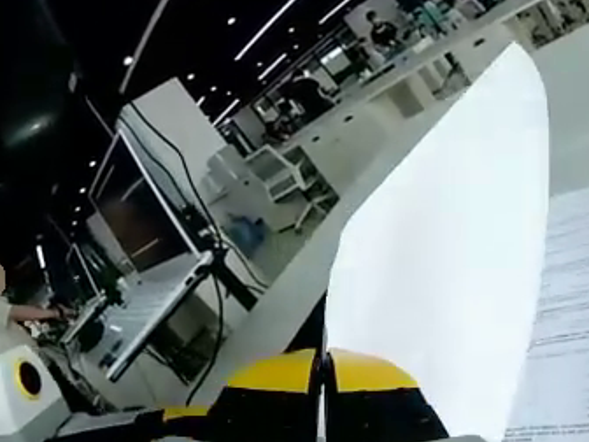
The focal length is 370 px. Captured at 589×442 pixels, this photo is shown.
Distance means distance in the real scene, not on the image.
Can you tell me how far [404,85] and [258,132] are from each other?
2.867m

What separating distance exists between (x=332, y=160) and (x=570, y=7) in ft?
10.398

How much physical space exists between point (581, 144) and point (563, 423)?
0.348m

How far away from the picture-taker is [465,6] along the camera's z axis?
8.923 ft

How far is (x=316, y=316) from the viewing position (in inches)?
18.90

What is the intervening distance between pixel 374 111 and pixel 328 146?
490 mm

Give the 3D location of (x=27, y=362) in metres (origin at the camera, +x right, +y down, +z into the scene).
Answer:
(-0.173, 0.094, 0.180)

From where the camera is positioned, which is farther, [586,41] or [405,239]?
[586,41]

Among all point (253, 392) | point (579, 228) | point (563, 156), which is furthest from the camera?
point (563, 156)

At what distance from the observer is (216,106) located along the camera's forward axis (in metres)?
5.345

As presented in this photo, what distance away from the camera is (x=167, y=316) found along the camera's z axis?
0.518 metres

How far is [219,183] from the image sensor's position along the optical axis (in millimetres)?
4103

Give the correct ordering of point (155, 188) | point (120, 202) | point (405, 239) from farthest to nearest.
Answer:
1. point (120, 202)
2. point (155, 188)
3. point (405, 239)

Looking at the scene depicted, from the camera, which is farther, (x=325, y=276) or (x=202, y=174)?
(x=202, y=174)

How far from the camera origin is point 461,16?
263.1cm

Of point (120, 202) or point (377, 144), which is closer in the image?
point (120, 202)

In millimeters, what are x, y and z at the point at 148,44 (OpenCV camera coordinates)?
(-1715, -1987, 3672)

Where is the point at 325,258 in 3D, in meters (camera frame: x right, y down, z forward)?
(0.053, 0.065, 0.635)

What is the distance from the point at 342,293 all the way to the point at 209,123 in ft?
16.437

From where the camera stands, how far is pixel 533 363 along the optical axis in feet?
0.626

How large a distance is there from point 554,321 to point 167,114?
4.915m

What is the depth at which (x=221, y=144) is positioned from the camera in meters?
4.778

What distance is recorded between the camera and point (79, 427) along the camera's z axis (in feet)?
0.639
